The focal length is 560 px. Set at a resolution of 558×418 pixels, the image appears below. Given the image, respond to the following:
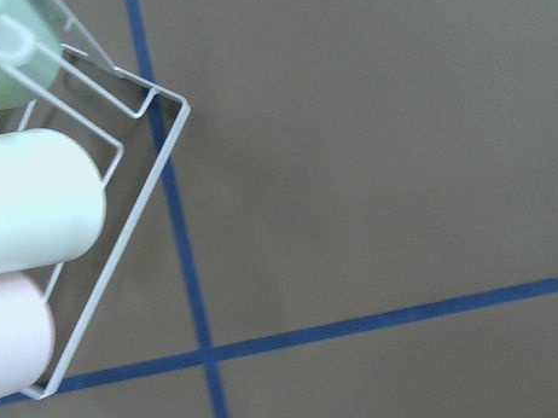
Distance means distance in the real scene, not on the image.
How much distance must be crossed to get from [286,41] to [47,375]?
0.931 feet

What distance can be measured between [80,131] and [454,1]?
277 millimetres

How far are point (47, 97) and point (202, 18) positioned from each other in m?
0.15

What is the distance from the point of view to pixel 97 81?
403 millimetres

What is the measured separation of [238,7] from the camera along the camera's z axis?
16.00 inches

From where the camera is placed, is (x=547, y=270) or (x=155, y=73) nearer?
(x=547, y=270)

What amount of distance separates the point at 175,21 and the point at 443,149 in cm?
20.9

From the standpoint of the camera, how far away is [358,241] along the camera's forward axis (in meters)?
0.38

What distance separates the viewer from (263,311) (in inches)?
14.70

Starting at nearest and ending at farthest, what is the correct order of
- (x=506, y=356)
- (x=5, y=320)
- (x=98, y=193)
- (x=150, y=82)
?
1. (x=5, y=320)
2. (x=98, y=193)
3. (x=506, y=356)
4. (x=150, y=82)

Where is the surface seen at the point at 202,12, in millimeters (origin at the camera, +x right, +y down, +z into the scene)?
(-55, -141, 407)

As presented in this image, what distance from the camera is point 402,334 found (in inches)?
14.43

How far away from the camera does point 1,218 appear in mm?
240

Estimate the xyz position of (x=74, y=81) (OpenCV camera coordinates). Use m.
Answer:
(-0.148, -0.092, 0.404)

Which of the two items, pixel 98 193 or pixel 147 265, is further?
pixel 147 265

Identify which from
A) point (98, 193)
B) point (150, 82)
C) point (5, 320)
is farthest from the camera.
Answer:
point (150, 82)

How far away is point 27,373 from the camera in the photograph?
27.9cm

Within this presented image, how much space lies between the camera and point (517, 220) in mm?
374

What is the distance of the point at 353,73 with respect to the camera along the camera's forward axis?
39.5cm

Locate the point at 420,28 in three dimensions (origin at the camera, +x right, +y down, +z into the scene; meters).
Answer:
(0.098, -0.124, 0.397)

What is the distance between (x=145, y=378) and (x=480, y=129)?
0.28 meters

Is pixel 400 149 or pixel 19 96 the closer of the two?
pixel 19 96

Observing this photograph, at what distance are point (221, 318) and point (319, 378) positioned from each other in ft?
0.25
